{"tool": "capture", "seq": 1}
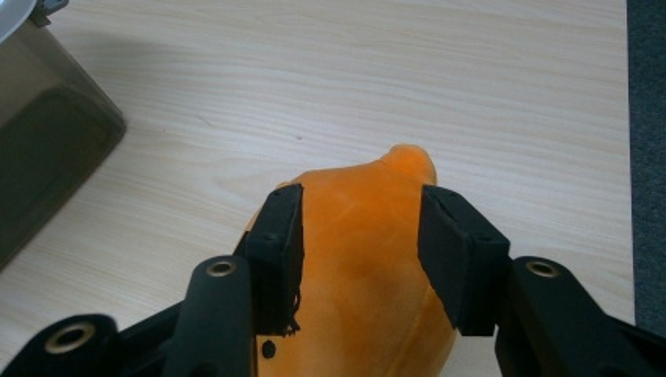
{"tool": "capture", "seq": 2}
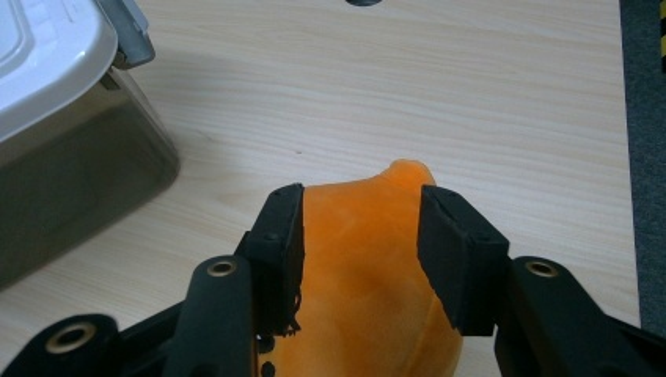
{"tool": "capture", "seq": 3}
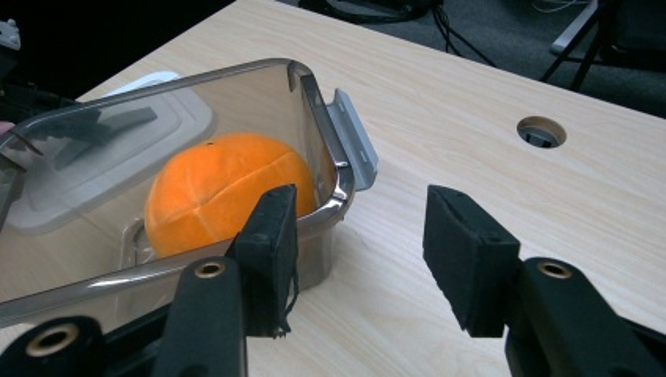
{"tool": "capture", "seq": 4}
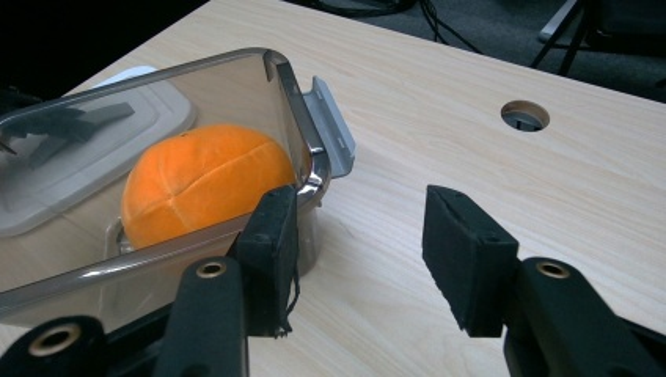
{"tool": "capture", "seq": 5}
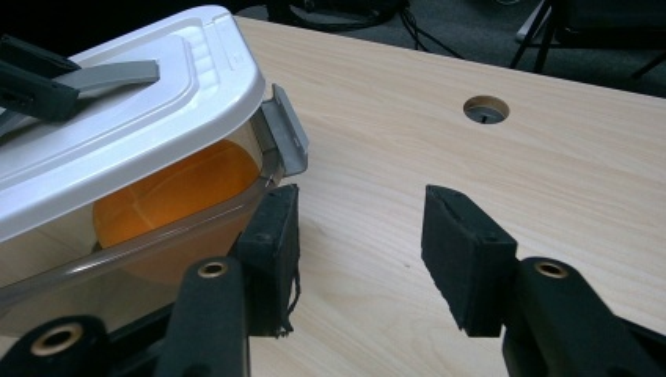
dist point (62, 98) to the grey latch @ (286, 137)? 136 mm
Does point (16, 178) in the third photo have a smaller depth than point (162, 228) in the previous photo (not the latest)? no
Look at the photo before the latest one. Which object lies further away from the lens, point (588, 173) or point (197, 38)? point (197, 38)
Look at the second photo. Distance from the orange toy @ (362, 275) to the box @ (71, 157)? 203 mm
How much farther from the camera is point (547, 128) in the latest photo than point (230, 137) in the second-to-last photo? 139 mm
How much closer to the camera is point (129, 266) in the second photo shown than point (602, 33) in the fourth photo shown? 561 mm
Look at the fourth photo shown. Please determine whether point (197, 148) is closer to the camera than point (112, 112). yes
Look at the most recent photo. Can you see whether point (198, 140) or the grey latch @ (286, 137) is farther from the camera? the grey latch @ (286, 137)
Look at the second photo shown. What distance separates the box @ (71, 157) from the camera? 215 mm
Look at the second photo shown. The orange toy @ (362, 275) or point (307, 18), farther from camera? point (307, 18)
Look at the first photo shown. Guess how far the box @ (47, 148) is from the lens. 257 mm
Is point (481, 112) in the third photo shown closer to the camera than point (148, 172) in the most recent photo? no
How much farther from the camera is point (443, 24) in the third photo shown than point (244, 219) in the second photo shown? 1343 mm
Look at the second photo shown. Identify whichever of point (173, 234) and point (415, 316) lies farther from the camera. point (173, 234)
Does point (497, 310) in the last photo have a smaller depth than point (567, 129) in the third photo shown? yes
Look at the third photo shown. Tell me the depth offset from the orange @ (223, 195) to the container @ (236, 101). 86 mm
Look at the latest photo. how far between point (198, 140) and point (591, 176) 348 mm
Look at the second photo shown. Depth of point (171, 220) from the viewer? 273 mm
